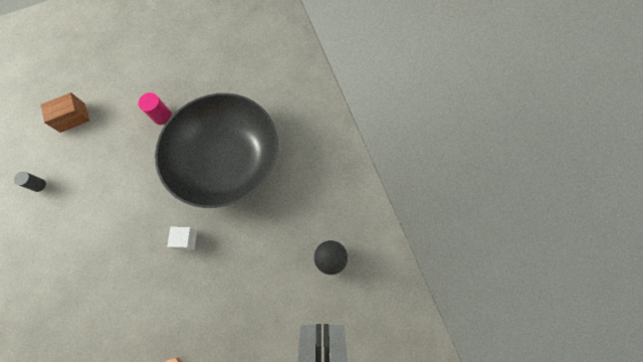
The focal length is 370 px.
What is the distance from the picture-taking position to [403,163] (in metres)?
1.363

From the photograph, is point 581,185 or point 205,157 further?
point 581,185

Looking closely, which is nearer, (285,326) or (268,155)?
(285,326)

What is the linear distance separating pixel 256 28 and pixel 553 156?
1.211 m

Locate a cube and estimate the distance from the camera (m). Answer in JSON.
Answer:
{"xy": [182, 238], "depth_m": 0.451}

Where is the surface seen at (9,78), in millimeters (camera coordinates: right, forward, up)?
(-475, 570, 155)

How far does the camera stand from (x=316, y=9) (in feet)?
5.267

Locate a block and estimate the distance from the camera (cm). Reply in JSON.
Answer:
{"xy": [64, 113], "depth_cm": 50.8}

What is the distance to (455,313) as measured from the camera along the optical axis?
1194 mm

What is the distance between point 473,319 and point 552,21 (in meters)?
1.220

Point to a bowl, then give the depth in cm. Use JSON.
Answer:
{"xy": [216, 150], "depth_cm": 50.8}

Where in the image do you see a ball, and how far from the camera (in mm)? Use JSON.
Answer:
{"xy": [331, 257], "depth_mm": 419}

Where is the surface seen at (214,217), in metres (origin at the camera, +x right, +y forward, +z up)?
(-0.138, 0.483, -0.047)

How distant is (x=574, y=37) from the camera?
1.489m

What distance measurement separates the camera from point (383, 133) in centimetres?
140.5

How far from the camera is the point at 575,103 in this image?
1400 millimetres

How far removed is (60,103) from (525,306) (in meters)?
1.312

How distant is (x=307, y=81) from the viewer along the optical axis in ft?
1.767

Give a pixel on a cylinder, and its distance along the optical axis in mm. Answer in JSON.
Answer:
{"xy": [155, 108], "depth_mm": 494}

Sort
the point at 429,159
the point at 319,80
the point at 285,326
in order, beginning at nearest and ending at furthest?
the point at 285,326, the point at 319,80, the point at 429,159

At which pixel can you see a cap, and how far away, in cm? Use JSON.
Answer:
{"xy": [29, 181], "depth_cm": 48.5}

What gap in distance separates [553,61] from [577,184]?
502mm

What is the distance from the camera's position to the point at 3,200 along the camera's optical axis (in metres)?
0.507
